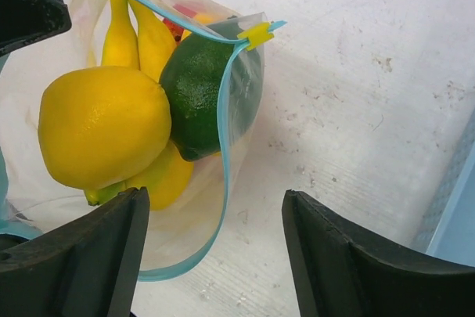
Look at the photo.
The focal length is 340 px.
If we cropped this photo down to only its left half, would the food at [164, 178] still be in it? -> Yes
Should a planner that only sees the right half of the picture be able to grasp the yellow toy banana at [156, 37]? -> No
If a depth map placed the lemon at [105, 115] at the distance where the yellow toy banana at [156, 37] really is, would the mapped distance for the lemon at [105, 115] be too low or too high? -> Too high
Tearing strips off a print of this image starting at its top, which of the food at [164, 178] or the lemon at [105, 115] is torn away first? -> The lemon
